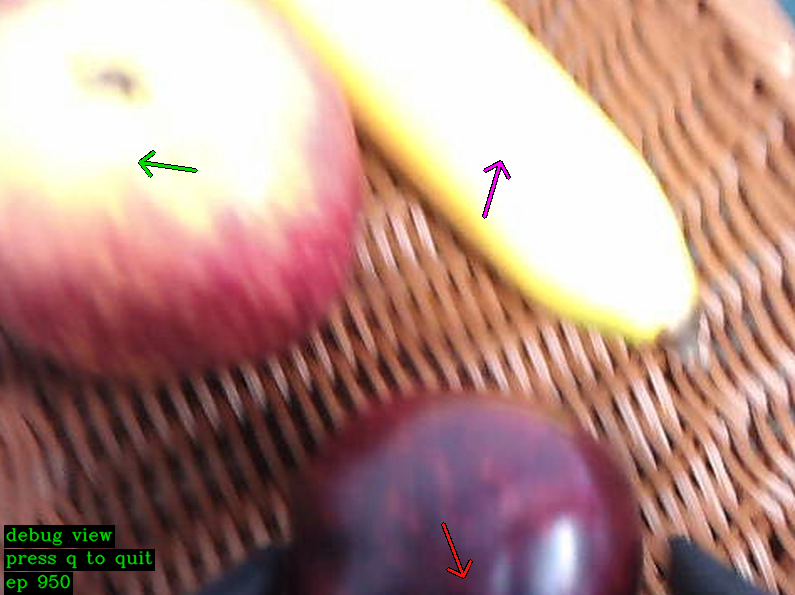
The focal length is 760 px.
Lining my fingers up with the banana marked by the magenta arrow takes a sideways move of 0.3 centimeters to the right.
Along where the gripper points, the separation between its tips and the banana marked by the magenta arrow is 4.9 centimeters.
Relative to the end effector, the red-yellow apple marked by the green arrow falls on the left.
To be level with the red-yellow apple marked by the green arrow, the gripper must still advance 0.8 centimeters.
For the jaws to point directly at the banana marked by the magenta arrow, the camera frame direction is up.
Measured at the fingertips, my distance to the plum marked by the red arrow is 2.4 centimeters.
